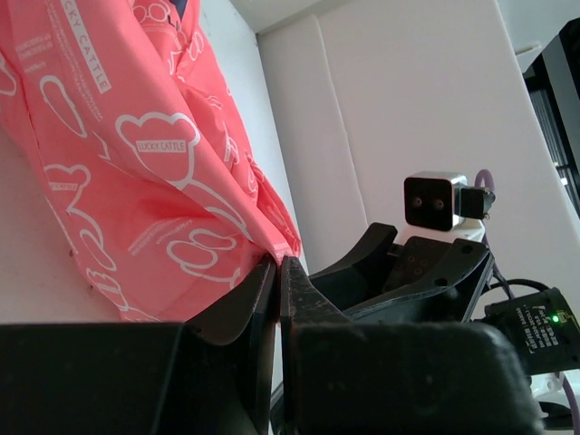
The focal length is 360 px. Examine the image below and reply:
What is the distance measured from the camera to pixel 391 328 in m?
0.034

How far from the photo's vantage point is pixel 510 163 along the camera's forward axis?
70.3 cm

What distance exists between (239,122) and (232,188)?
1.343 feet

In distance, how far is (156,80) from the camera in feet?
0.441

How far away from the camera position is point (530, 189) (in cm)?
69.2

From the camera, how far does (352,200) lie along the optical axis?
808 millimetres

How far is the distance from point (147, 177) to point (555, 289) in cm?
27.7

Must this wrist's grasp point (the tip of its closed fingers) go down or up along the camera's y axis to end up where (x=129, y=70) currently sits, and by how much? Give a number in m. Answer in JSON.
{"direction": "up", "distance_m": 0.075}

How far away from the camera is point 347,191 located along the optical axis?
0.812m

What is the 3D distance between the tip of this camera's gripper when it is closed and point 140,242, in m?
0.072

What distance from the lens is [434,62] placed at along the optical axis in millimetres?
751

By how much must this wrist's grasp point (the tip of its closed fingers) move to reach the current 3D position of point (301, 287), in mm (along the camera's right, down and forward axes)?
(8, 3, -46)

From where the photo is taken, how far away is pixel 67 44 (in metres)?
0.137

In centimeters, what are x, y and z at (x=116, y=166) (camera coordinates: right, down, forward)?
(-8.1, -2.6, 16.3)

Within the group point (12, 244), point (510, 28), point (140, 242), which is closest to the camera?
point (140, 242)

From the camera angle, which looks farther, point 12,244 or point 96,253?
point 12,244

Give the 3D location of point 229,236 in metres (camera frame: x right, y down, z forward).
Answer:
(-0.028, 0.006, 0.156)

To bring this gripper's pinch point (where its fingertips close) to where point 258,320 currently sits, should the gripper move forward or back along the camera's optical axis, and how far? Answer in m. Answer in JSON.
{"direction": "back", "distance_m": 0.066}

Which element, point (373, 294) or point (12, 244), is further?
point (373, 294)

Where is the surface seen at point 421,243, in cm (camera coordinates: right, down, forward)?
(9.4, 1.5, 25.7)

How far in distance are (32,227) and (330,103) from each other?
0.716 m

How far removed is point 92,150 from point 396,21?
2.643 ft

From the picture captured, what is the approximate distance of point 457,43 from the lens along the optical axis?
73.6 centimetres

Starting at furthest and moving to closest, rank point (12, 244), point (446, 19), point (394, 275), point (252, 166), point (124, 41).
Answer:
point (446, 19), point (252, 166), point (394, 275), point (12, 244), point (124, 41)

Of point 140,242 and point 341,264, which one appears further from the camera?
point 341,264

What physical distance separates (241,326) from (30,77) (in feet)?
0.531

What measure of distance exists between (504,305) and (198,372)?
0.915 ft
